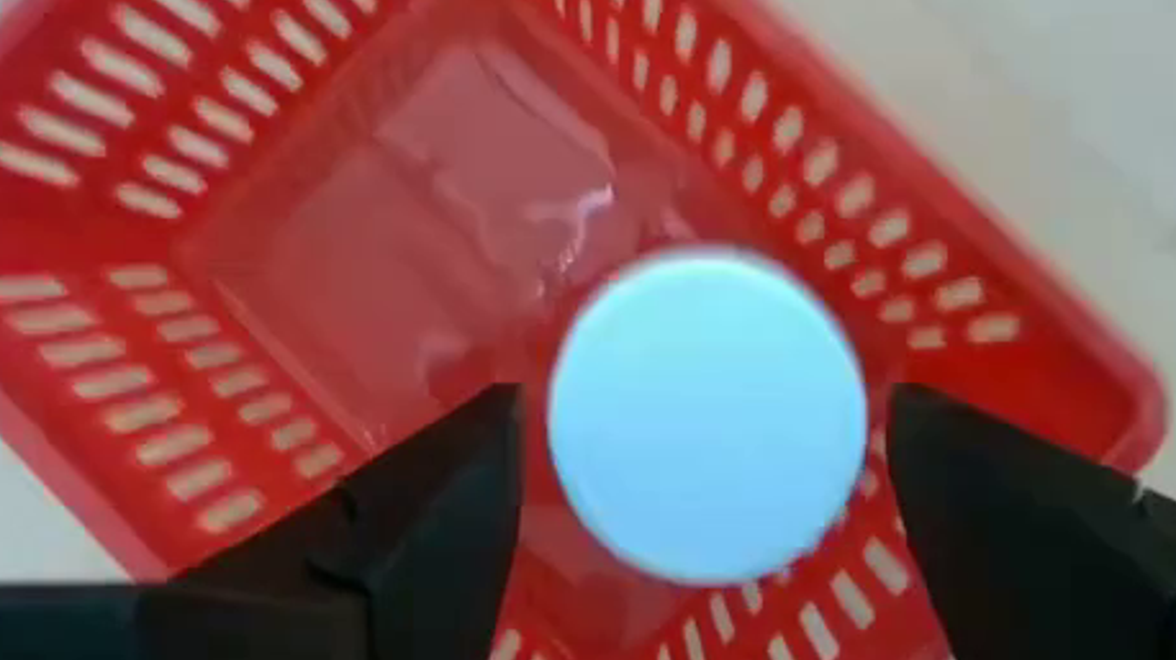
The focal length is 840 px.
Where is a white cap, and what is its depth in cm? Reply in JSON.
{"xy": [707, 381], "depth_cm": 9.1}
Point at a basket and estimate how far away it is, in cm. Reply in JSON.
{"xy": [389, 80], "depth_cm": 16.6}
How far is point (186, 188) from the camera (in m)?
0.160
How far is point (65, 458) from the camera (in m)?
0.115
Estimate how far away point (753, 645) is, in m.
0.144
